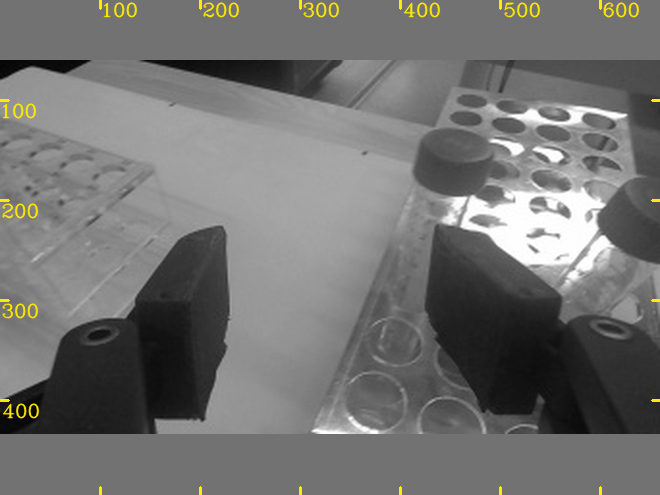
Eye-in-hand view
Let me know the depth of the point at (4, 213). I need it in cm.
around 19cm
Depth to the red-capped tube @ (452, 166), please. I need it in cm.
around 12cm
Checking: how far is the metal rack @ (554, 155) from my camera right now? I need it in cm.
around 23cm
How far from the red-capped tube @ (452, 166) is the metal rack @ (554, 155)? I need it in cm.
around 14cm
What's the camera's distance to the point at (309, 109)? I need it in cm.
around 45cm
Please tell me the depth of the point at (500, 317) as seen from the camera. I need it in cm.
around 8cm
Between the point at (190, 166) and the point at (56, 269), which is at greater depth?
the point at (190, 166)
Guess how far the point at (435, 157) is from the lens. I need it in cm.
around 12cm
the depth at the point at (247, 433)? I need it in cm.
around 19cm
